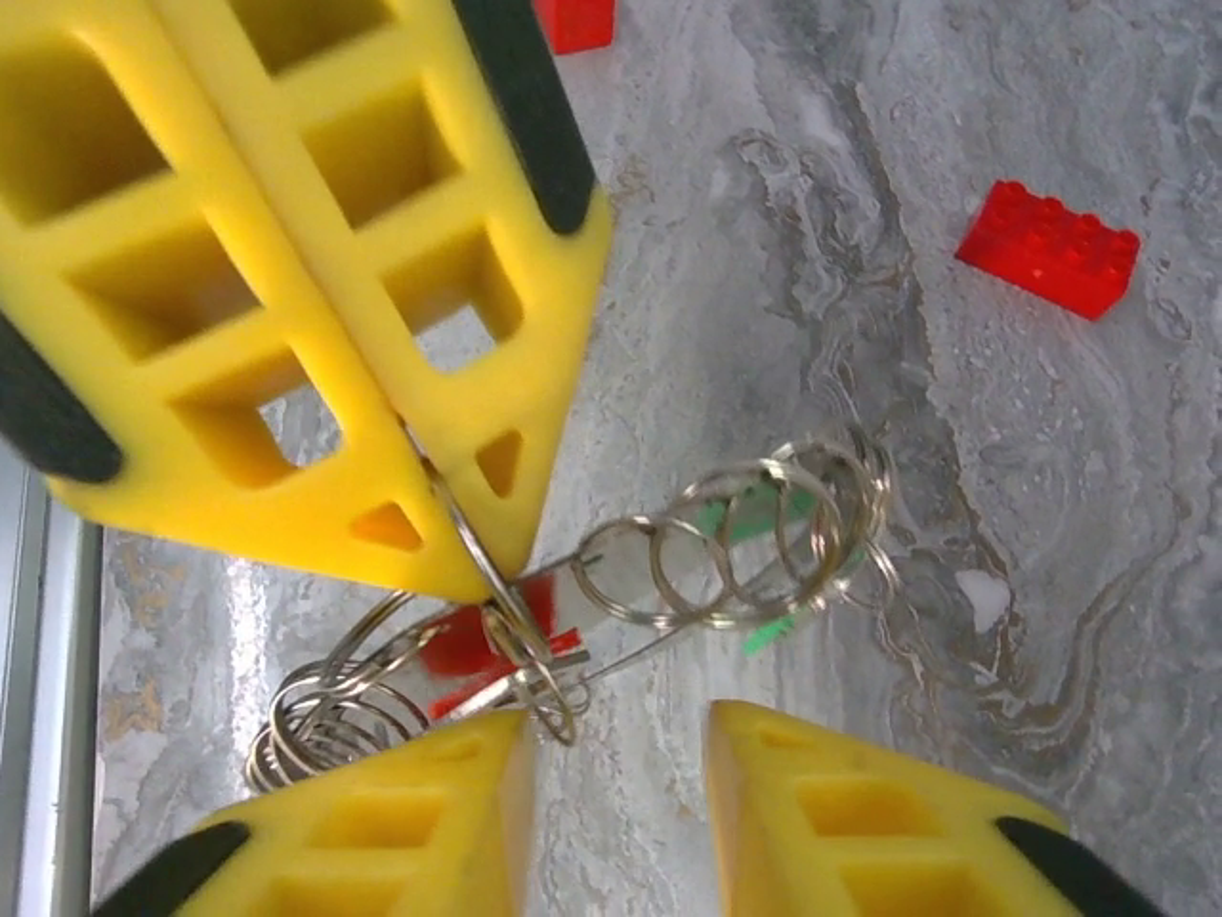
Q1. Depth reading at the red block at (1051, 249)?
A1. Approximately 29.8 centimeters.

Q2. is the red block at (1051, 249) over 8 centimeters wide
Reply YES or NO.
A2. NO.

Q3. So how long's the red block at (1051, 249)?
A3. Approximately 6.2 centimeters.

